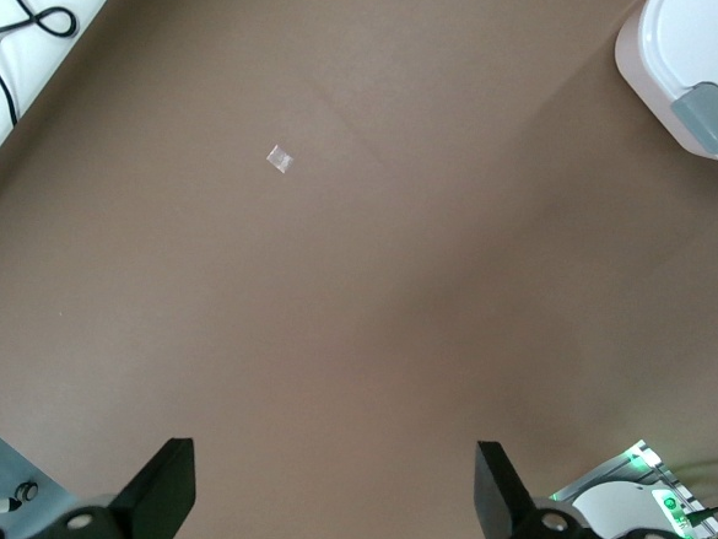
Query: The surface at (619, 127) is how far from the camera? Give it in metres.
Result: I'd estimate 0.554 metres.
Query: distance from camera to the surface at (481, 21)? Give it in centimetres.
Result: The camera is 53.8 centimetres from the surface at (481, 21).
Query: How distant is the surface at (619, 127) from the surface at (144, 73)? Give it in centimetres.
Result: Somewhere around 58.1 centimetres.
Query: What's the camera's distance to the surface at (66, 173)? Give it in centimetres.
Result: Its depth is about 64.3 centimetres.
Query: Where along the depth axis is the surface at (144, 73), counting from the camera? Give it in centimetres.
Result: Roughly 59.4 centimetres.
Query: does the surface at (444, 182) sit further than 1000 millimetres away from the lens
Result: no
